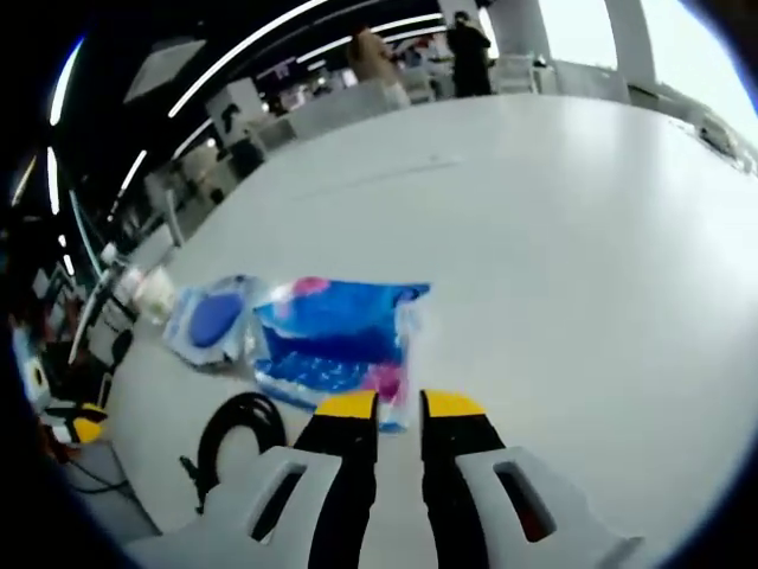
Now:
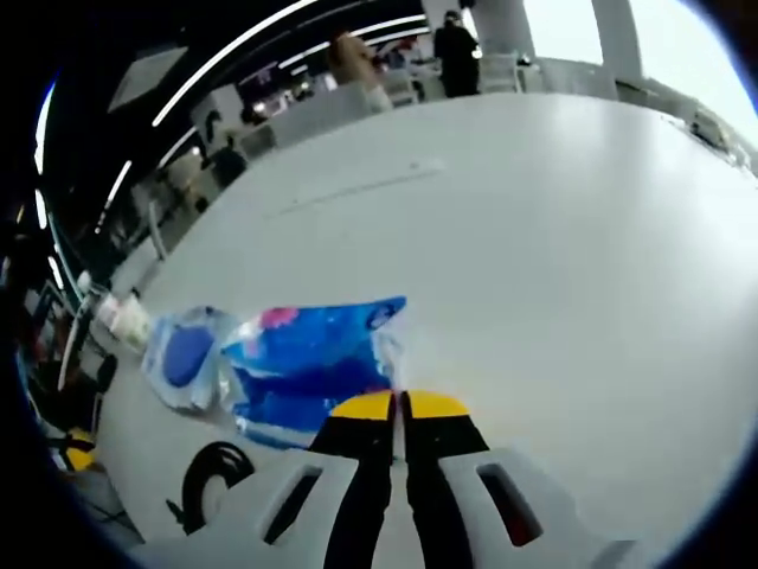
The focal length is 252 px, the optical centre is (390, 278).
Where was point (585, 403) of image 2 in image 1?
[584, 353]
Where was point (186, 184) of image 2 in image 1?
[200, 175]
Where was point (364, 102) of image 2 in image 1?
[383, 98]
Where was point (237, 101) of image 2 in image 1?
[254, 95]
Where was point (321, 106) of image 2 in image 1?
[342, 99]
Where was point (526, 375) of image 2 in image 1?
[531, 325]
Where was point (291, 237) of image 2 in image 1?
[320, 217]
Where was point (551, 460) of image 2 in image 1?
[556, 401]
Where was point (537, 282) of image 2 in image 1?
[540, 253]
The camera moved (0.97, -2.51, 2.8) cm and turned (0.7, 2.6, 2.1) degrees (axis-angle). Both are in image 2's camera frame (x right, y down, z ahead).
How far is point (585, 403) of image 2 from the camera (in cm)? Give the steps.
Match in image 1: (584, 353)
Lens distortion: too large to triangulate
Depth ~ 9.3 cm
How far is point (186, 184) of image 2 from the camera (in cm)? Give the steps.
Match in image 1: (200, 175)
Lens distortion: too large to triangulate
Depth ~ 290.6 cm
